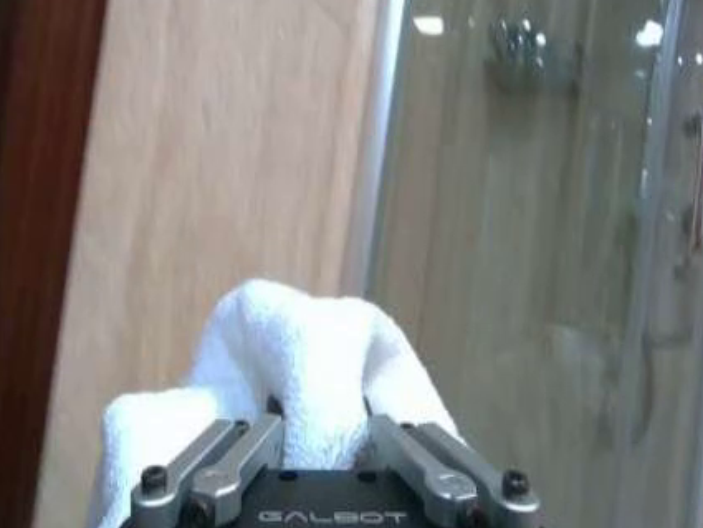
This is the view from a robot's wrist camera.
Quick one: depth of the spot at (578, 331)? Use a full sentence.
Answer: The camera is separated from the spot at (578, 331) by 28.1 inches.
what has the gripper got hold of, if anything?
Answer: it's holding a fluffy white towel.
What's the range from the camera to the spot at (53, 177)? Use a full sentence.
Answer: The distance from the camera to the spot at (53, 177) comes out to 14.3 inches.
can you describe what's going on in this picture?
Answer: a robot gripper is at the bottom of the view with some soft white cloth bunched up in it. behind it there's a light wood-look panel with a dark reddish-brown strip on the left, and a shiny glass panel on the right.
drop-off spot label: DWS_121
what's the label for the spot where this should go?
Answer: DWS_121
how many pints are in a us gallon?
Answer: there are 8 us pints in a us gallon.
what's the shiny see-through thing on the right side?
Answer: it looks like a glass panel or door with reflections on it.
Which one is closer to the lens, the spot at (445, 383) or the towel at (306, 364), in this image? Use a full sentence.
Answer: Of the spot at (445, 383) and the towel at (306, 364), the one in front from the camera's view is the towel at (306, 364).
